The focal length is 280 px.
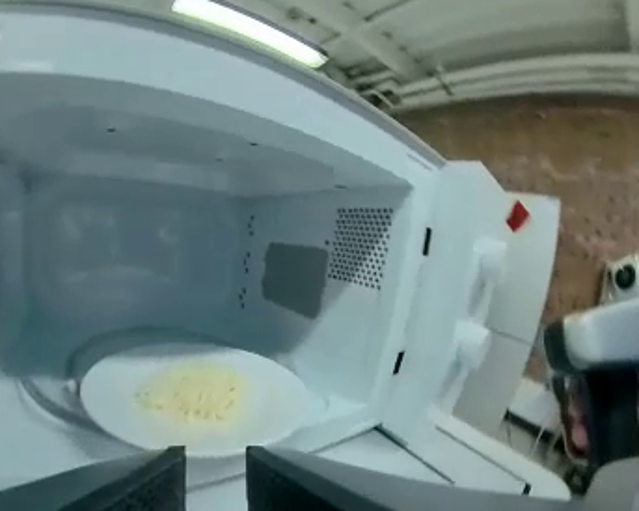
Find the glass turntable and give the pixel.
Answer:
(56, 394)

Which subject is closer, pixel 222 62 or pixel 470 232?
pixel 222 62

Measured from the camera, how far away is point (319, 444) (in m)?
0.193

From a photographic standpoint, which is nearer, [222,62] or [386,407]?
[222,62]

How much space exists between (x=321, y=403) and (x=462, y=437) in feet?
0.660

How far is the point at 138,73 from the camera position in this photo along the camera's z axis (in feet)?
0.289

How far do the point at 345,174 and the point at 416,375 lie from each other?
6.91 inches

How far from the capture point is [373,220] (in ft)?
0.803

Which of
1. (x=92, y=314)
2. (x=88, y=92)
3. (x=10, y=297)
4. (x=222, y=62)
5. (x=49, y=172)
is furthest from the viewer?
(x=92, y=314)

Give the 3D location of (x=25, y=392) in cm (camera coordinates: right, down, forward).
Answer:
(-18.7, 8.5, 10.1)

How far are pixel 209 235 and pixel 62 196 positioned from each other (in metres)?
0.195

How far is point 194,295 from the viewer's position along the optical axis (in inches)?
14.00

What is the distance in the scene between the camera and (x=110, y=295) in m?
0.275

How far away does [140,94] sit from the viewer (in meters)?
0.094

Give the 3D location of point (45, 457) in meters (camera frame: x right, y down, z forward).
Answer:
(-0.127, 0.098, 0.070)

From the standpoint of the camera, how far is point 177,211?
331 millimetres

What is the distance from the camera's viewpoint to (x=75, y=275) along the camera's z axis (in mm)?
244

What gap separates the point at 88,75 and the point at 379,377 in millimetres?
263
